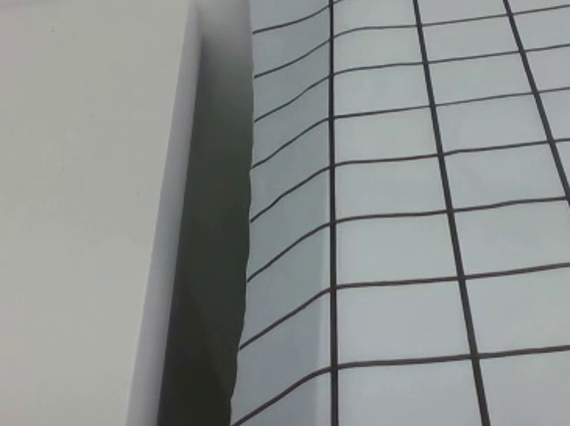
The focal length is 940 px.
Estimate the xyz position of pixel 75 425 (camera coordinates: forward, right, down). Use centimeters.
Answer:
(35.1, -7.6, 7.7)

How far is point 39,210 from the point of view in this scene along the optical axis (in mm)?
462

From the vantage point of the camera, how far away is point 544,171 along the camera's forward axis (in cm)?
41.9

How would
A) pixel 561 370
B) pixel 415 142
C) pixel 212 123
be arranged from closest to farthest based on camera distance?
pixel 561 370, pixel 415 142, pixel 212 123

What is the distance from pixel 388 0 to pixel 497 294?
10.52 inches

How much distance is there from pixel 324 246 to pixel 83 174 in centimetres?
14.2

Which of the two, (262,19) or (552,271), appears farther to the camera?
(262,19)

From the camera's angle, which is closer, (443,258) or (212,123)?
(443,258)

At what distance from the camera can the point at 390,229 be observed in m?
0.405

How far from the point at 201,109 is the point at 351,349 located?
33.4 cm

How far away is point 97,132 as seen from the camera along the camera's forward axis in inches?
20.05

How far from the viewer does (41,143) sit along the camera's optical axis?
0.509 metres

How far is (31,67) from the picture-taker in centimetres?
57.9

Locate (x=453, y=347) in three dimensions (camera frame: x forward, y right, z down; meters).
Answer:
(0.345, 0.062, 0.050)

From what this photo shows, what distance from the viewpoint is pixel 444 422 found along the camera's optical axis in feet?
1.047

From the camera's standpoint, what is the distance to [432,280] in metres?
0.375

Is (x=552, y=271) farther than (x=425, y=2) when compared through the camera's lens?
No

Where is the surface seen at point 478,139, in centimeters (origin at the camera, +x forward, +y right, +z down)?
(44.7, 9.2, -3.5)

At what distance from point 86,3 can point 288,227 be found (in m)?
0.286

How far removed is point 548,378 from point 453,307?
50mm

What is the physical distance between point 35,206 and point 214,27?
0.757 feet

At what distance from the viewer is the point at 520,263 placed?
37.4 cm

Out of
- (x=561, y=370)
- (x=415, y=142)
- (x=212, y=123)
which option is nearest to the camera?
(x=561, y=370)
